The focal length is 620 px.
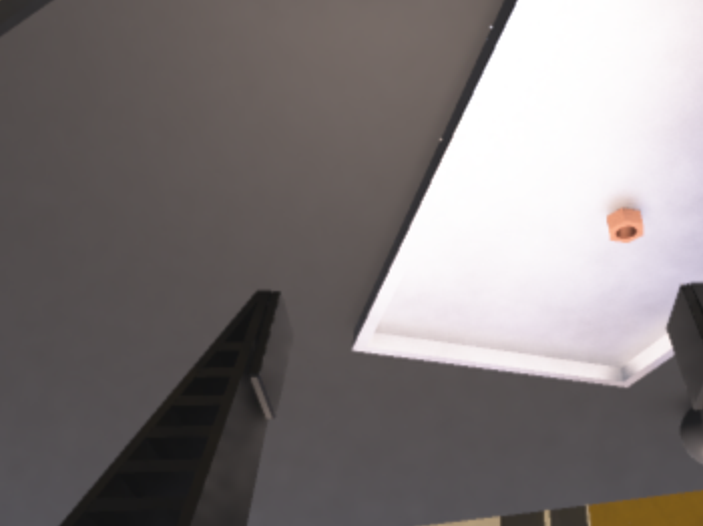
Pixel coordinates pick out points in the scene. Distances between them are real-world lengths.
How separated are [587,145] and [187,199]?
0.15m

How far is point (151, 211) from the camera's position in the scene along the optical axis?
10.07 inches

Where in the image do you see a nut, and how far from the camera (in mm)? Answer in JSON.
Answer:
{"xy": [625, 225], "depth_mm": 219}

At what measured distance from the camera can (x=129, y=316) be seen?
0.33 m

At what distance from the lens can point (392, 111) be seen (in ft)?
0.65

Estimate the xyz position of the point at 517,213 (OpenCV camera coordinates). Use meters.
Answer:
(0.064, -0.019, 0.230)

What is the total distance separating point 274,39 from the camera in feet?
0.59

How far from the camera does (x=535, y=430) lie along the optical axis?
0.44m

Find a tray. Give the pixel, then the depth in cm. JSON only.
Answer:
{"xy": [681, 125], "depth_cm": 18.4}

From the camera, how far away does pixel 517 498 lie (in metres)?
0.61

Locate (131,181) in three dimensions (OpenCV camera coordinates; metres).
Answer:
(-0.077, -0.030, 0.241)

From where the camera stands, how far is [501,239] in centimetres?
24.5

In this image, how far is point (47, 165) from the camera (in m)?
0.24
